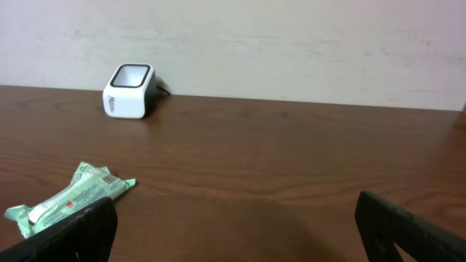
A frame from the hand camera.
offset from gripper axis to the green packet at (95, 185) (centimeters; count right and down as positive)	(-17.1, 11.3)
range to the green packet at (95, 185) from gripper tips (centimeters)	26.3
